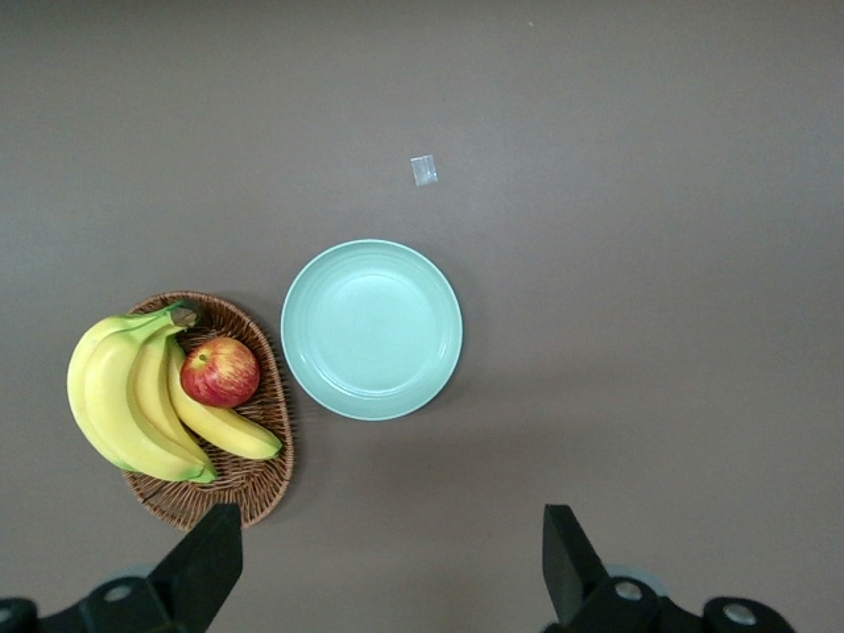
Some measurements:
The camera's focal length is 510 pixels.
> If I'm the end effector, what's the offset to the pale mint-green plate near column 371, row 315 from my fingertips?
51 millimeters to the left, 34 millimeters up and 408 millimeters forward.
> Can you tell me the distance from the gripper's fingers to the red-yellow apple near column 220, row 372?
About 405 millimeters.
